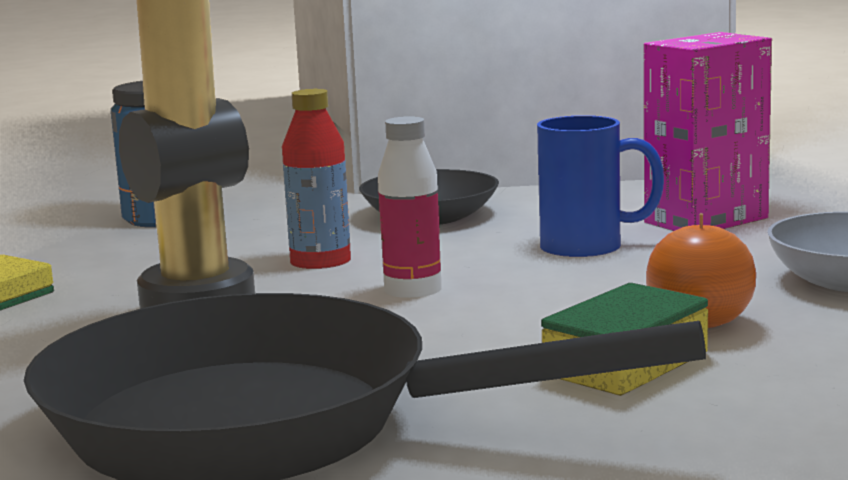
What's the distance to the pan @ (279, 378) from the camera position? Use a full sentence. Answer: The estimated depth of the pan @ (279, 378) from the camera is 92.9 cm.
Need depth of the mug @ (587, 184) from the camera. Use a full sentence. Answer: The mug @ (587, 184) lies at roughly 116.8 cm from the camera.
Along the viewing direction, how far away is the box @ (709, 128)? Use a full sentence. Answer: From where the picture was taken, the box @ (709, 128) is about 121.3 cm away.
